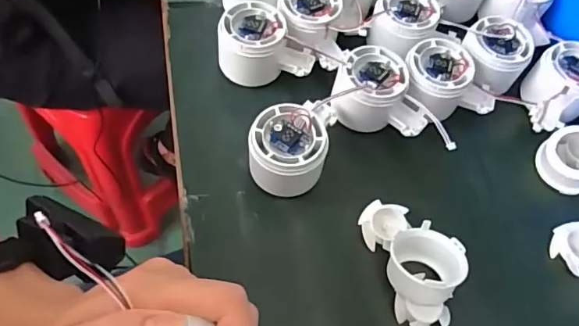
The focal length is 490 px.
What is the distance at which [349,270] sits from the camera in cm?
37.0

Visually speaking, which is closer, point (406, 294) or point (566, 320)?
point (406, 294)

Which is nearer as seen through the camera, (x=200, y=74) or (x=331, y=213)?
(x=331, y=213)

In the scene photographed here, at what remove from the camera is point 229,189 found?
388 millimetres

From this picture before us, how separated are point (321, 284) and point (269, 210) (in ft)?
0.23

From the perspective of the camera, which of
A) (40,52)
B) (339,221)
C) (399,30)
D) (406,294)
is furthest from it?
(40,52)

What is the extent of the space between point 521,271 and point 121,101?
53.9 cm

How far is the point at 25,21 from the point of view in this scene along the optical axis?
586 mm

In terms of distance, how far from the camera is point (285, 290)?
0.36m

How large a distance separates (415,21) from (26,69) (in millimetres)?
474

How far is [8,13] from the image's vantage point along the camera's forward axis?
22.76 inches

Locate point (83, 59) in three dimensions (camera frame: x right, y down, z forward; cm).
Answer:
(-26.8, -13.4, 63.0)

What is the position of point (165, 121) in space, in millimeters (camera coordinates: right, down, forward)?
(-235, -78, 921)

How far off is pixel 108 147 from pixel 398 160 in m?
0.54

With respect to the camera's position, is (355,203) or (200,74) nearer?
(355,203)

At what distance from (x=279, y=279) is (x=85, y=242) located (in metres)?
0.14

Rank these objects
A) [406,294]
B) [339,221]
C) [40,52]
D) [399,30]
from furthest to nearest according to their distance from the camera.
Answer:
[40,52], [399,30], [339,221], [406,294]

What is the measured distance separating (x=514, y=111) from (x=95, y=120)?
0.62 metres

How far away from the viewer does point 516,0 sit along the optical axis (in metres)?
0.47

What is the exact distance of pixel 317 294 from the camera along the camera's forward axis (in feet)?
1.18

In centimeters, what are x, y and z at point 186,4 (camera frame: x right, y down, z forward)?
(-10.1, -15.5, 48.0)

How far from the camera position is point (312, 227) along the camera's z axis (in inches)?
15.14

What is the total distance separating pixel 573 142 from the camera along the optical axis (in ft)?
1.41
